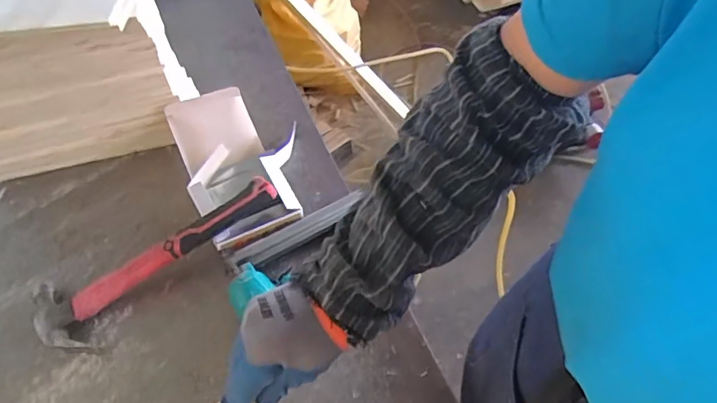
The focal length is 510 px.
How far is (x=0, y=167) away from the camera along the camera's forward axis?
31.27 inches

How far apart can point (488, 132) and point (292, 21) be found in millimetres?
1355

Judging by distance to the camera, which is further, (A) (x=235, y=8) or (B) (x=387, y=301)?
(A) (x=235, y=8)

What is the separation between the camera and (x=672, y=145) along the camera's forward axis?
0.260m

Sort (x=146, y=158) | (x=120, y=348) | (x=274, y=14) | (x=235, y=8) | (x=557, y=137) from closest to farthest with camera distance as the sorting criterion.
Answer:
(x=557, y=137), (x=120, y=348), (x=146, y=158), (x=235, y=8), (x=274, y=14)

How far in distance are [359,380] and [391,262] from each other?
0.229m

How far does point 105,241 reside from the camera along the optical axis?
71.1cm

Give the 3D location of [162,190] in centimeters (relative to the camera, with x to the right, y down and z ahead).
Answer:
(-29.3, -1.7, 76.7)

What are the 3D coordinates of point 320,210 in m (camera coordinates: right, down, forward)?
(-0.052, 0.013, 0.708)

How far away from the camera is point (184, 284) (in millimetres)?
670

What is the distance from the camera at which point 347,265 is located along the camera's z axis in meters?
0.417

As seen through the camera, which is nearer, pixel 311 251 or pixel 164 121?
pixel 311 251

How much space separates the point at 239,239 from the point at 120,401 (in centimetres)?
22.9

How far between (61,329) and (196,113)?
354mm

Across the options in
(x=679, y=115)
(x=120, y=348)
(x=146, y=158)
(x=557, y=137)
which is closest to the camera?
(x=679, y=115)

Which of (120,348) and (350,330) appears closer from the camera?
(350,330)

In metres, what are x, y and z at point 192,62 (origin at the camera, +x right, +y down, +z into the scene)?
(-0.298, -0.249, 0.921)

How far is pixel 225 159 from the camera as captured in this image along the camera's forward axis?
76.0 cm

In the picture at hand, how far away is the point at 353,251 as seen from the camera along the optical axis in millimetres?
435

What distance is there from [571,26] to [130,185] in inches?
26.76

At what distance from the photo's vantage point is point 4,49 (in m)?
0.660

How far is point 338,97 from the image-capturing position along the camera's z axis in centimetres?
199.1

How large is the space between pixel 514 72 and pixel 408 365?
364mm
